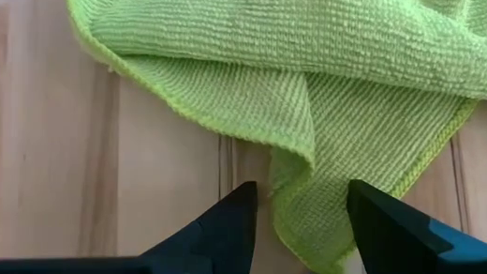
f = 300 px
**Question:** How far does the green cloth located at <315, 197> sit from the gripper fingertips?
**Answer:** 0.9 centimeters from the fingertips.

